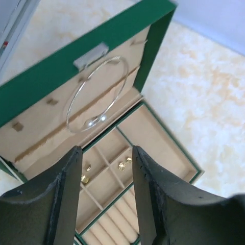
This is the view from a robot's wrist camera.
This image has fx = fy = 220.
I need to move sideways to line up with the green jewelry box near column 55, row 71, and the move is 4.1cm to the left.
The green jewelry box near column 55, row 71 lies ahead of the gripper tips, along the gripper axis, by 6.3cm.
